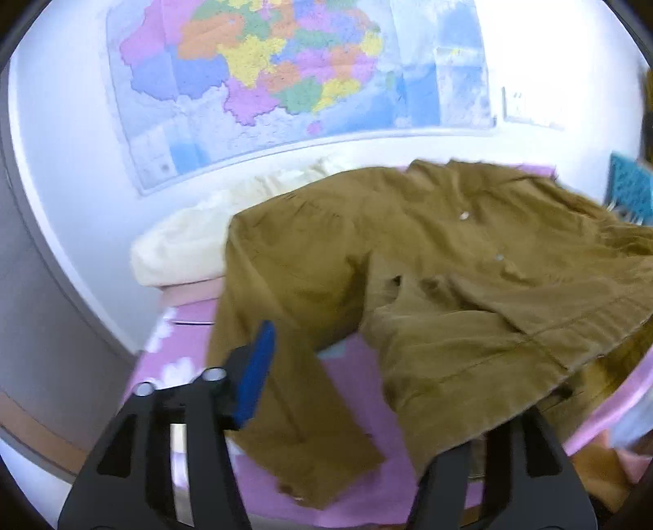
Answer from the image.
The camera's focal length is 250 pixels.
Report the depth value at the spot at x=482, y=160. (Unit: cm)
48.3 cm.
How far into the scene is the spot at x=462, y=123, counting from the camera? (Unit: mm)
442 mm.
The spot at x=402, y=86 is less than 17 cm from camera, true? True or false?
False.
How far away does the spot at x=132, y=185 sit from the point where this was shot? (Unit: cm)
48.1 cm.
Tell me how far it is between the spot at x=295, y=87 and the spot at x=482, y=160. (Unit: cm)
45.2 cm.
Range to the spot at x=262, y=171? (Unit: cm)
49.6 cm.
